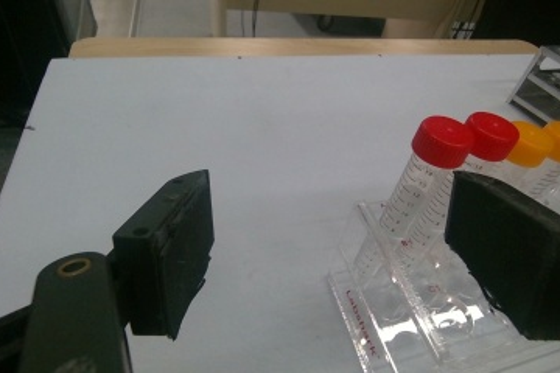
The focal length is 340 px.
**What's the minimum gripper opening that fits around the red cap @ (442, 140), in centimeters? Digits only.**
2.0

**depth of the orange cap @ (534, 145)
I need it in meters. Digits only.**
0.141

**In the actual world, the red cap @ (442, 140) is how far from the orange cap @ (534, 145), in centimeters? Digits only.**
5.1

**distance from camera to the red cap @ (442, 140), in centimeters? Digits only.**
12.3

